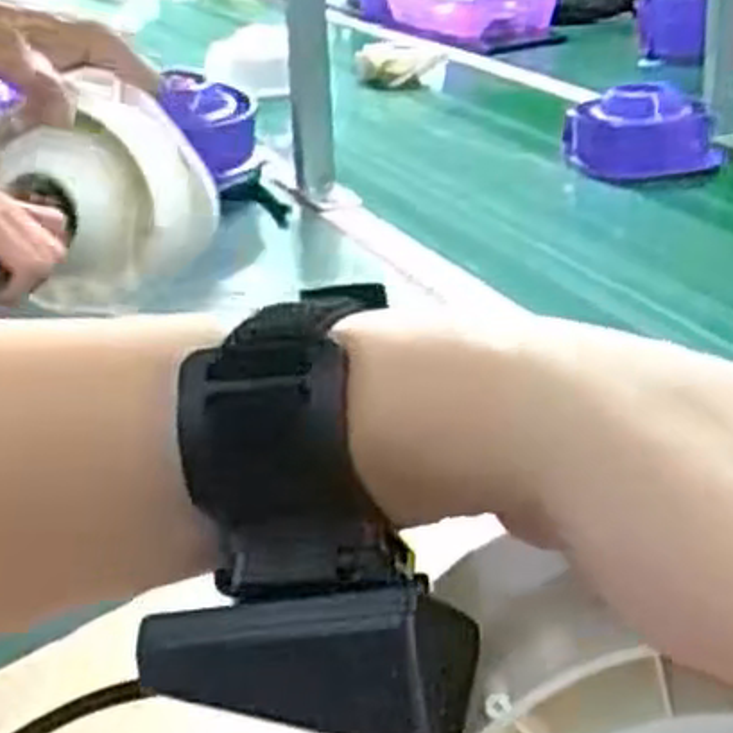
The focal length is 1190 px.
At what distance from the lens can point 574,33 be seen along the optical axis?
1.81 meters

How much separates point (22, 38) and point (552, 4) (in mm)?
1280

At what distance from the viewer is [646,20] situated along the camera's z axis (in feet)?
5.69

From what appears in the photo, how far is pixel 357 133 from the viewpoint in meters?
1.46

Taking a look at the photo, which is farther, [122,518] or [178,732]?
[178,732]

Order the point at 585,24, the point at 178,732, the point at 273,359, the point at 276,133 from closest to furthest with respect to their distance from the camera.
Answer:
the point at 273,359 < the point at 178,732 < the point at 276,133 < the point at 585,24

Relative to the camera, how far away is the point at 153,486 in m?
0.26

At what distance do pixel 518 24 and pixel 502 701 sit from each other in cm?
172.6

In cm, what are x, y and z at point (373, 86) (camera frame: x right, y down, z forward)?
(0.9, -35.9, 150.9)

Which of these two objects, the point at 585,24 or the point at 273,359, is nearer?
the point at 273,359

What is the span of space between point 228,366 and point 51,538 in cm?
6.1

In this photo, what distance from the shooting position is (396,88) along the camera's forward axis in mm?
1523

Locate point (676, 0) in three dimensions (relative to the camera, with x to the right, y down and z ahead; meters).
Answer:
(0.453, -0.535, 1.687)

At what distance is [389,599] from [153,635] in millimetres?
58

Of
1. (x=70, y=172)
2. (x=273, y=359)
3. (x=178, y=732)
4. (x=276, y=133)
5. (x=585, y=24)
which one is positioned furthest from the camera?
(x=585, y=24)

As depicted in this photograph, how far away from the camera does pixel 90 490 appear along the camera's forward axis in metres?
0.26

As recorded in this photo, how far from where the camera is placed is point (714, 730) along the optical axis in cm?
23.8

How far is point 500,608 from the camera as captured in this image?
0.909ft

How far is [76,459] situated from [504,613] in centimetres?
10.2

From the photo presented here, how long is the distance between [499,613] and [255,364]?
8.6 centimetres

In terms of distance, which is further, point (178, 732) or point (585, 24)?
point (585, 24)

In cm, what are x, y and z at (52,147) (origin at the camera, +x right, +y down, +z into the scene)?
(-18.4, -12.9, 70.5)

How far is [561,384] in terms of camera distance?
0.23 m
